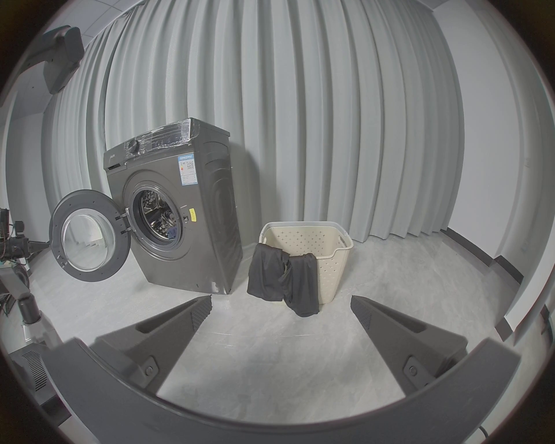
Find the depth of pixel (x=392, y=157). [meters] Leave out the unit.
0.934
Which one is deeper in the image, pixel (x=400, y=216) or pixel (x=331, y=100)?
pixel (x=400, y=216)
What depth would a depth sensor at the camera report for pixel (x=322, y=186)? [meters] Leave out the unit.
1.015
